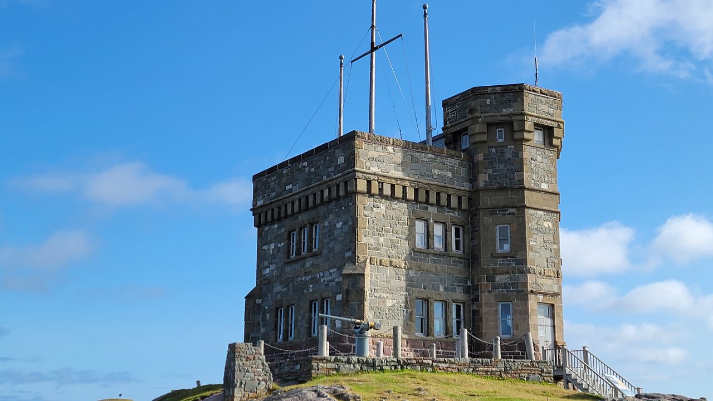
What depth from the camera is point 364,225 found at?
3609 cm

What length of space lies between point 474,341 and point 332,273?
6155mm

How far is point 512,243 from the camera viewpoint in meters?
37.7

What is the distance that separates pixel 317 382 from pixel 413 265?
9.21m

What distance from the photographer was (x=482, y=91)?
38.8 m

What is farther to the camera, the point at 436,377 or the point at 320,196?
the point at 320,196

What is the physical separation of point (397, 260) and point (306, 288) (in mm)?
4094

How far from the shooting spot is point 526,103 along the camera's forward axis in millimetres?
38625

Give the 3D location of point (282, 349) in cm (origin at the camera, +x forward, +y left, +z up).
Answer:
(3791, 293, -592)

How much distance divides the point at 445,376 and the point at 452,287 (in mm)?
7199

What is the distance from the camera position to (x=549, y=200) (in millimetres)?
38656

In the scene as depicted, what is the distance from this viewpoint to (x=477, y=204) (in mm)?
38438

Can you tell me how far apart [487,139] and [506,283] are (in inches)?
232

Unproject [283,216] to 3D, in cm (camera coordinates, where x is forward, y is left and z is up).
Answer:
(4041, 310, -70)

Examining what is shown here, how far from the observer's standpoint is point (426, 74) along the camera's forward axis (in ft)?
140

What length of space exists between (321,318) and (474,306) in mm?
6121

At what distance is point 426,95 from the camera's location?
4212 centimetres

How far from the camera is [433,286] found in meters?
37.2

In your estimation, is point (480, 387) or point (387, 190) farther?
point (387, 190)

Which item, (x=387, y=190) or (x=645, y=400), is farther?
(x=387, y=190)

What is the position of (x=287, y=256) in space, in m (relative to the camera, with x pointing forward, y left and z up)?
(39.97, 2.90, -2.34)
